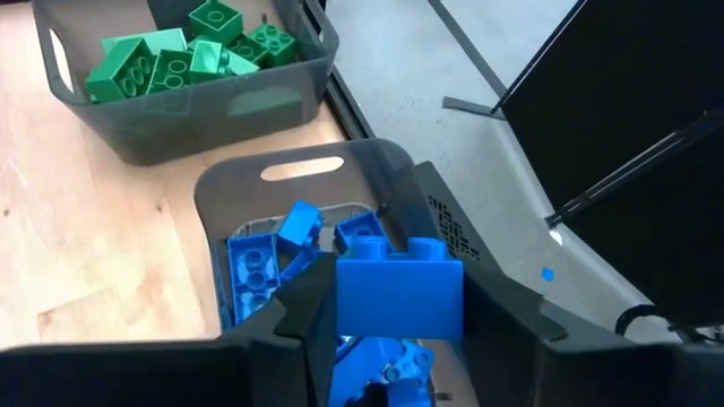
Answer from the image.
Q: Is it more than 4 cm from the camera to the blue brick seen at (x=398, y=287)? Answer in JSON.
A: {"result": true}
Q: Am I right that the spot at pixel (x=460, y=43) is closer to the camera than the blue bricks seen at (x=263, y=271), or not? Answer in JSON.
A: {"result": false}
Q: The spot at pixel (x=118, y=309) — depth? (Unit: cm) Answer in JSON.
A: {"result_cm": 25.1}
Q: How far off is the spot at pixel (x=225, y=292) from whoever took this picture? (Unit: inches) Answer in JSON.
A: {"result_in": 9.4}
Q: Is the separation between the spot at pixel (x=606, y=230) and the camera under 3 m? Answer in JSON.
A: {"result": true}
